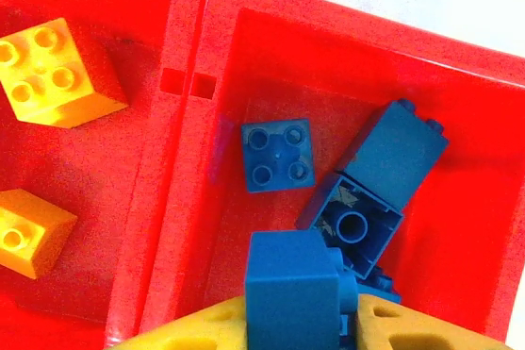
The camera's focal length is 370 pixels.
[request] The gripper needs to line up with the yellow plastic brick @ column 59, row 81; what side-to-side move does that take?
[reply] Left: 94 millimeters.
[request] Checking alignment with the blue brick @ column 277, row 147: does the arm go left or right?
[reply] Left.
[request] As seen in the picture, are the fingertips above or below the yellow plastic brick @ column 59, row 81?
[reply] Below.
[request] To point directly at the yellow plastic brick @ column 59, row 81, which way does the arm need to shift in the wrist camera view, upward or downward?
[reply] Up.
